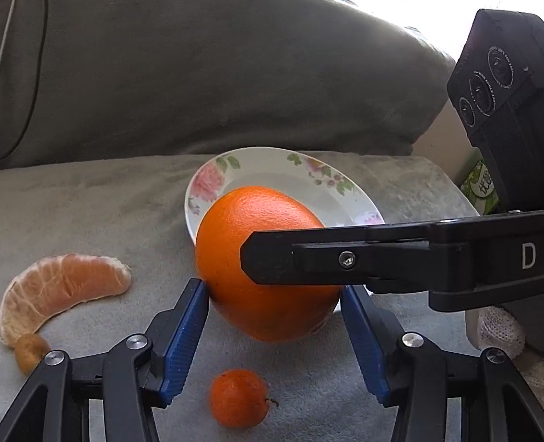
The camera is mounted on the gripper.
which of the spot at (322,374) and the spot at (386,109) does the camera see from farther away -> spot at (386,109)
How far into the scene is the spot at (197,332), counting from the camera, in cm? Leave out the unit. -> 10.2
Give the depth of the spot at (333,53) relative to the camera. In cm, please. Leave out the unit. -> 30.0
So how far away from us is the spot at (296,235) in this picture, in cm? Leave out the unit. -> 9.4
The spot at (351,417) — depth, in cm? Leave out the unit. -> 16.2
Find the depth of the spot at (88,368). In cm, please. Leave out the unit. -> 6.6
